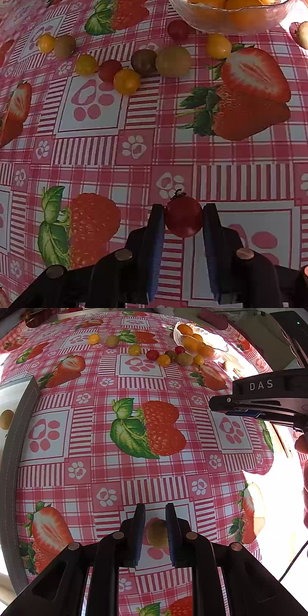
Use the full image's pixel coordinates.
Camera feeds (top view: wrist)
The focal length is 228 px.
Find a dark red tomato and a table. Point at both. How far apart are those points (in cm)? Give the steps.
Dark red tomato: pixel (184, 216), depth ≈ 11.3 cm
Table: pixel (262, 160), depth ≈ 14.3 cm
Difference across the image ≈ 5.8 cm
Depth difference = 14.3 - 11.3 = 3.0 cm
Distance = sqrt(difference across the image^2 + depth difference^2) = sqrt(5.8^2 + 3.0^2) = 6.5 cm
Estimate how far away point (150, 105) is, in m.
0.172
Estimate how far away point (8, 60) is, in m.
0.250
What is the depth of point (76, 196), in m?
0.163
